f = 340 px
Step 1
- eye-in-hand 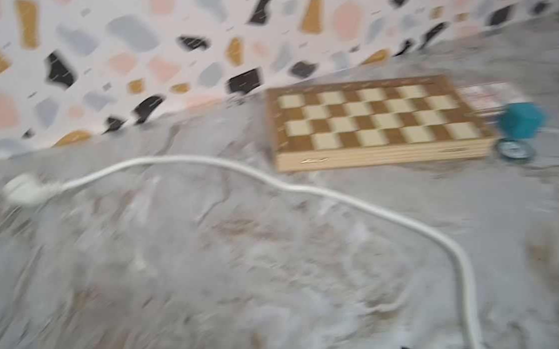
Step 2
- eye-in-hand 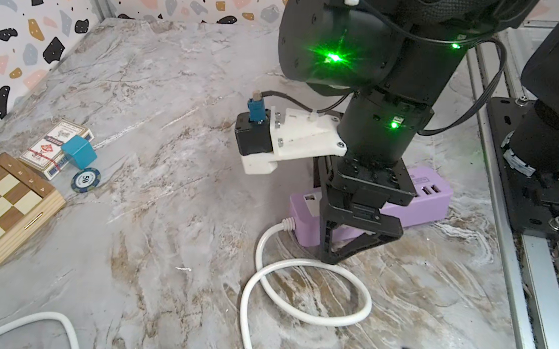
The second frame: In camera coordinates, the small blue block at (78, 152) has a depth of 0.421 metres.
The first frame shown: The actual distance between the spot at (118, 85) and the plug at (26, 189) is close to 0.158 metres.
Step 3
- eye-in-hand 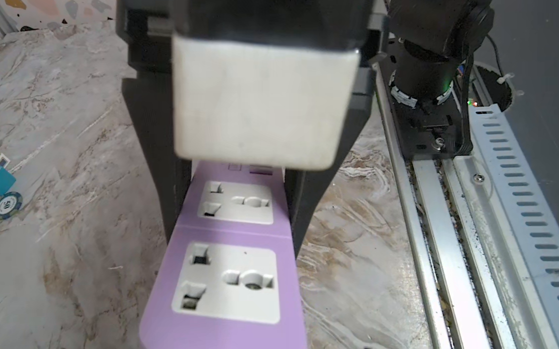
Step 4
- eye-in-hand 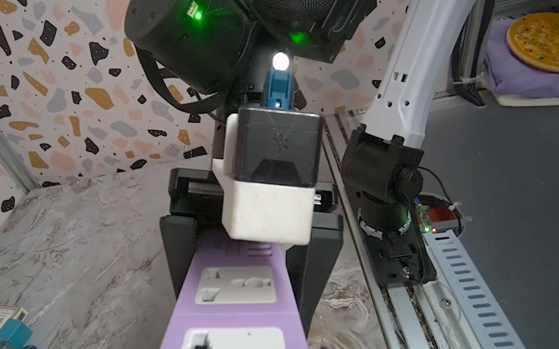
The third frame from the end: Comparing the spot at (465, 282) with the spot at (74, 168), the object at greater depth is the spot at (74, 168).
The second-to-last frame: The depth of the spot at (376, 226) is 0.367 metres.
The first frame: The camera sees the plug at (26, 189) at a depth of 0.334 metres.
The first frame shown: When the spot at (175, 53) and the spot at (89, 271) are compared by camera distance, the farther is the spot at (175, 53).
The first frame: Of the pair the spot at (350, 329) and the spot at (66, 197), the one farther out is the spot at (66, 197).
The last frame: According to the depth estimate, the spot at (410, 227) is 0.506 metres from the camera.
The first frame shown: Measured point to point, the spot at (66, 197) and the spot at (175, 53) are 0.212 metres apart.
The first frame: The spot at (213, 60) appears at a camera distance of 0.453 metres.
